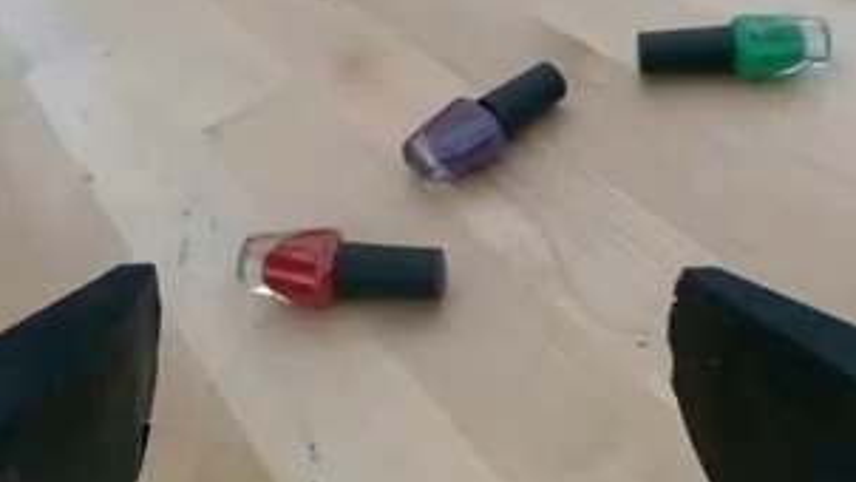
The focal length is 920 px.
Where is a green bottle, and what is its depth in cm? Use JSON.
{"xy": [772, 46], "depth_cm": 30.9}
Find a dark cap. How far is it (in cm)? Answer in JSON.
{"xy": [525, 97], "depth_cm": 31.6}
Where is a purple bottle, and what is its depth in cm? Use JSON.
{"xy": [457, 146], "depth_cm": 30.4}
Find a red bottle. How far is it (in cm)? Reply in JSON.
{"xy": [304, 267], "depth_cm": 27.4}
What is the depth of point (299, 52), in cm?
38.8
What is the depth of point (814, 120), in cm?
29.9
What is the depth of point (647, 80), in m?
0.330
